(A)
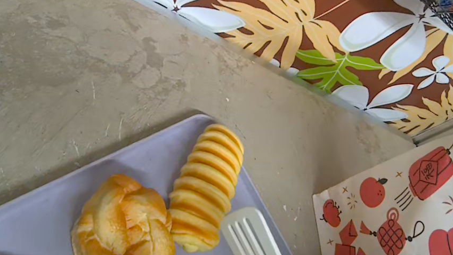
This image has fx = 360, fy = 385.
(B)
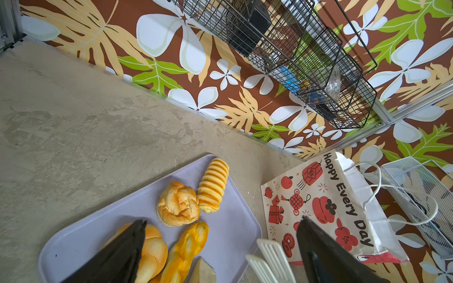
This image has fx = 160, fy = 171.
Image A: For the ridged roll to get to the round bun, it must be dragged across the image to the left.
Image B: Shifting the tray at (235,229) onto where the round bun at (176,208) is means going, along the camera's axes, 121 mm left, 93 mm up and 101 mm back.
